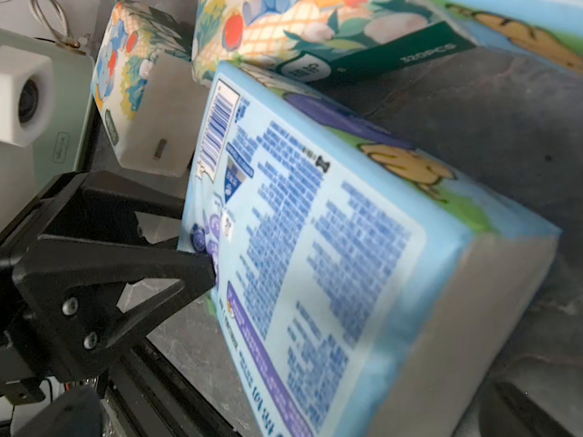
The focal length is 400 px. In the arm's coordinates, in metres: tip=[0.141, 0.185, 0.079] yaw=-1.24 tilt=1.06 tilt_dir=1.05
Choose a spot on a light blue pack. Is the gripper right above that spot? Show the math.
Light blue pack: at (382, 268)
Where the gripper would land: (331, 395)
Error right in the picture ~ 0.021 m
Error up in the picture ~ 0.029 m
Picture right, in the arm's axes = (cos(yaw), sin(yaw)) = (cos(-1.24), sin(-1.24)) = (0.325, -0.946)
Picture up, in the arm's axes = (-sin(yaw), cos(yaw)) = (0.946, 0.325)
Move = error right * picture right + error up * picture up = 0.021 * (0.325, -0.946) + 0.029 * (0.946, 0.325) = (0.034, -0.010) m
Target = tip + move = (0.141, 0.185) + (0.034, -0.010) = (0.175, 0.175) m
Distance to move = sqrt(0.034**2 + (-0.010)**2) = 0.035 m
Lined up (within 0.02 m)? 0.035 >= 0.02, so no
